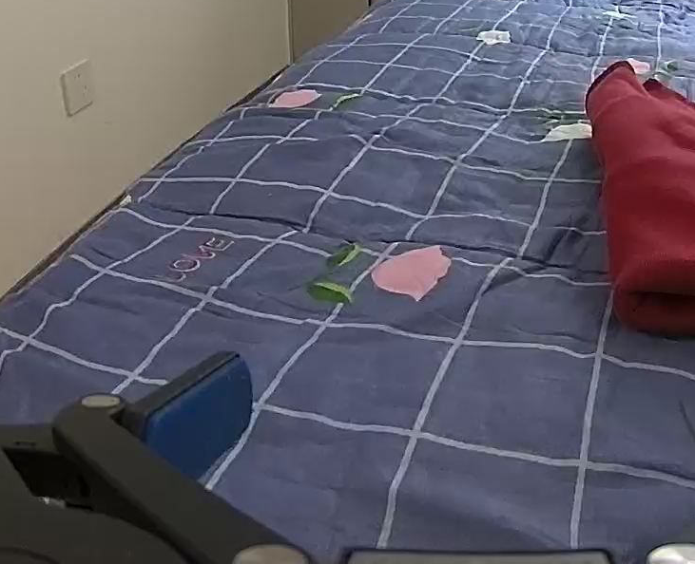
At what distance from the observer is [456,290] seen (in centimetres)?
37.1

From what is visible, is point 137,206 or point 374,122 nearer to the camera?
point 137,206

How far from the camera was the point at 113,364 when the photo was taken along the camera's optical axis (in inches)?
12.83

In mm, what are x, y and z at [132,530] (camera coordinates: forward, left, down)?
(70, 24, 27)

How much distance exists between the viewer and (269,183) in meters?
0.47

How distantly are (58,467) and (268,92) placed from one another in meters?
0.59

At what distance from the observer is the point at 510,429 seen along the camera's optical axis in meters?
0.28

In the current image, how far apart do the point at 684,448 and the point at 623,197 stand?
0.16 metres

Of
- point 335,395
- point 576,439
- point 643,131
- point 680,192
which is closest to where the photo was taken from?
point 576,439

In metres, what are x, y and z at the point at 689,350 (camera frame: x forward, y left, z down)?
(0.320, -0.168, 0.038)

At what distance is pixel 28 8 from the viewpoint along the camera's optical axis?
113.1 cm

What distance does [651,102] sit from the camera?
1.424 ft

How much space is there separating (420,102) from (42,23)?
0.93 metres

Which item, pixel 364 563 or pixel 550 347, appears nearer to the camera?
pixel 364 563

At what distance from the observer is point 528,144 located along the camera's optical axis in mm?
524

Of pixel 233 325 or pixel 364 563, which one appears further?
pixel 233 325

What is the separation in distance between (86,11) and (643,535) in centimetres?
137.8

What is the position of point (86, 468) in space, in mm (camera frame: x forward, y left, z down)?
(87, 35, 25)

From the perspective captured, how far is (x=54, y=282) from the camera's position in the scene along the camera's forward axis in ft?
1.25

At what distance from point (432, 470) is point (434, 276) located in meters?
0.14

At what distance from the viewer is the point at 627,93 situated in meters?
0.45

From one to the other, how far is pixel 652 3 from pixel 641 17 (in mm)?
100

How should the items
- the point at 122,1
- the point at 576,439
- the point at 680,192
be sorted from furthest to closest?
the point at 122,1
the point at 680,192
the point at 576,439
